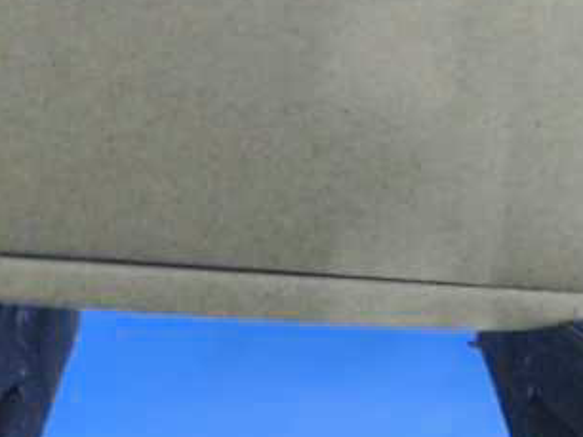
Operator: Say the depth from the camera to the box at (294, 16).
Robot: 12.3 centimetres.
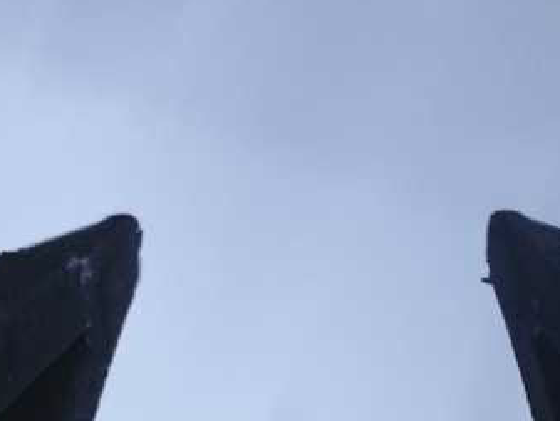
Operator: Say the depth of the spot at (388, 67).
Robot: 31.6 centimetres.
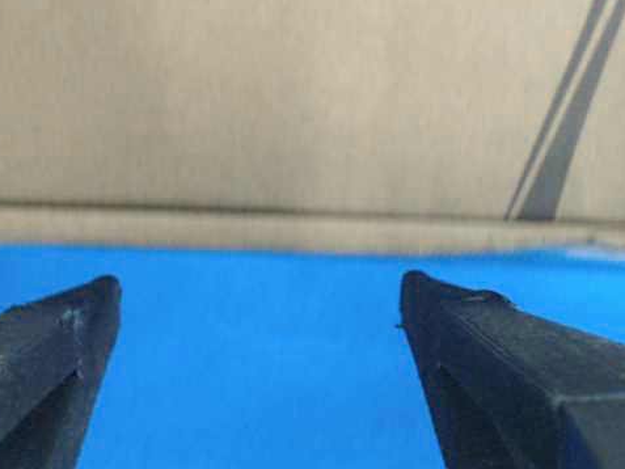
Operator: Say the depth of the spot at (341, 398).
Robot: 18.7 centimetres.
